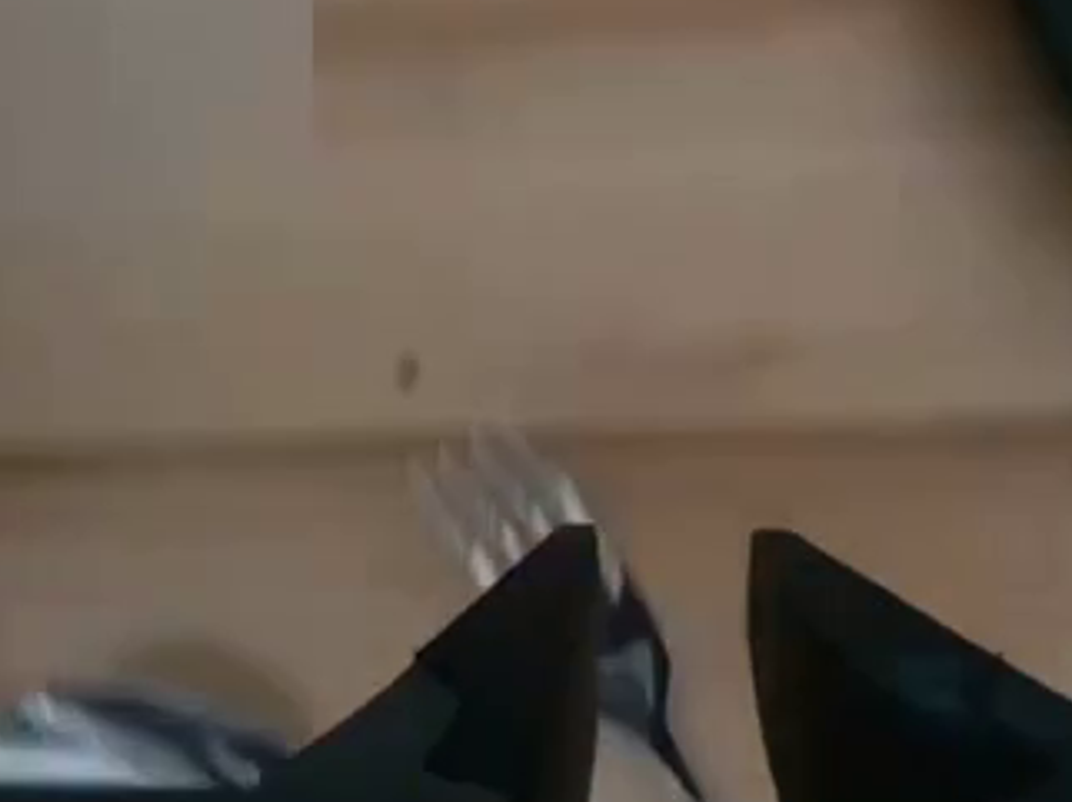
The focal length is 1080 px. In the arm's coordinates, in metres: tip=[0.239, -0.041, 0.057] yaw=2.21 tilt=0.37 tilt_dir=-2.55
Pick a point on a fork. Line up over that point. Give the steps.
Fork: at (511, 507)
Going straight down, the gripper lands at: (642, 521)
Gap right in the picture ≈ -0.022 m
Gap up in the picture ≈ 0.003 m
Picture right, in the arm's axes = (cos(yaw), sin(yaw)) = (cos(2.21), sin(2.21)) = (-0.597, 0.803)
Picture up, in the arm's axes = (-sin(yaw), cos(yaw)) = (-0.803, -0.597)
Move = gap right * picture right + gap up * picture up = -0.022 * (-0.597, 0.803) + 0.003 * (-0.803, -0.597) = (0.011, -0.019) m
New position = tip + move = (0.239, -0.041) + (0.011, -0.019) = (0.250, -0.060) m
Distance to move = sqrt(0.011^2 + (-0.019)^2) = 0.022 m
Lined up before the move (within 0.02 m)? 0.022 >= 0.02, so no
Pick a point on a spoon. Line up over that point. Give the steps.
Spoon: at (131, 740)
Going straight down, the gripper lands at: (642, 521)
Gap right in the picture ≈ -0.087 m
Gap up in the picture ≈ -0.038 m
Picture right, in the arm's axes = (cos(yaw), sin(yaw)) = (cos(2.21), sin(2.21)) = (-0.597, 0.803)
Picture up, in the arm's axes = (-sin(yaw), cos(yaw)) = (-0.803, -0.597)
Move = gap right * picture right + gap up * picture up = -0.087 * (-0.597, 0.803) + (-0.038) * (-0.803, -0.597) = (0.082, -0.047) m
New position = tip + move = (0.239, -0.041) + (0.082, -0.047) = (0.321, -0.088) m
Distance to move = sqrt(0.082^2 + (-0.047)^2) = 0.095 m
Lined up before the move (within 0.02 m)? 0.095 >= 0.02, so no
